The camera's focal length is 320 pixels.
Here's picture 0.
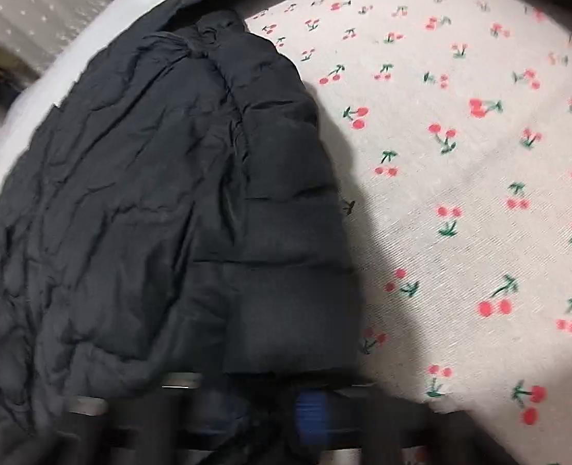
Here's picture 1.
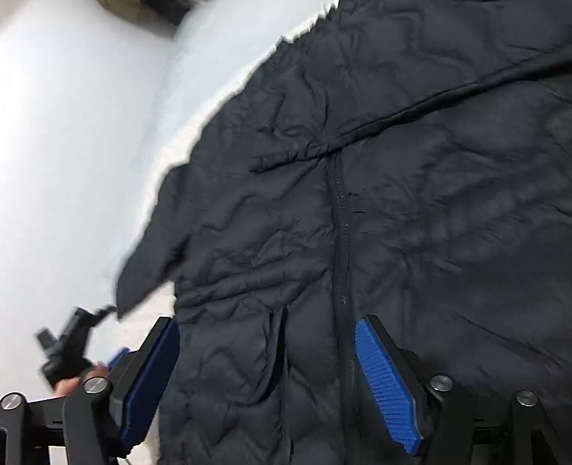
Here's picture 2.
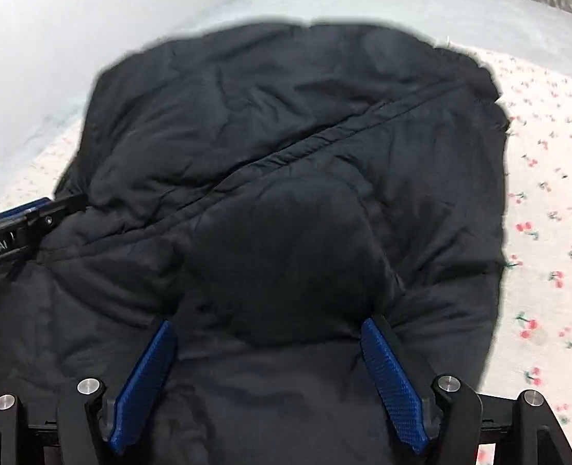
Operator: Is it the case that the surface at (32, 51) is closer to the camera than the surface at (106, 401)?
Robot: no
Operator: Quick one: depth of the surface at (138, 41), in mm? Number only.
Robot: 1353
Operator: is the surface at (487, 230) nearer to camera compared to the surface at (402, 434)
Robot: no
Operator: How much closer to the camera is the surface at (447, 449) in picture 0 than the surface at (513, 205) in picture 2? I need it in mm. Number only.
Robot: 137
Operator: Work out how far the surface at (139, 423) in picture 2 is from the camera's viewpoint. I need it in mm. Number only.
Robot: 63
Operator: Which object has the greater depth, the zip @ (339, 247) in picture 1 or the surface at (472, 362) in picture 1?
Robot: zip @ (339, 247) in picture 1
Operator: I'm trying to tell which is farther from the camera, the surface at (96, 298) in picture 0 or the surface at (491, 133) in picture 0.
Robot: surface at (96, 298) in picture 0
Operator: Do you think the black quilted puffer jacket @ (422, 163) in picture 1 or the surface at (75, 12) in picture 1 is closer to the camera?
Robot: black quilted puffer jacket @ (422, 163) in picture 1
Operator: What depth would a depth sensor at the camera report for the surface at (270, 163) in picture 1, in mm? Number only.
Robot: 291
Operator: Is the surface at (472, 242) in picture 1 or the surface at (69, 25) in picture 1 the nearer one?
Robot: surface at (472, 242) in picture 1
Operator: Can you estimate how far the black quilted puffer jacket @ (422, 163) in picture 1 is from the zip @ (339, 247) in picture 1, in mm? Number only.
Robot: 79
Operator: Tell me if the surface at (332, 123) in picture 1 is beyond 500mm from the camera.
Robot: no
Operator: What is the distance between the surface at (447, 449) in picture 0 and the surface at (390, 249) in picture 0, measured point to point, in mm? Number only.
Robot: 79
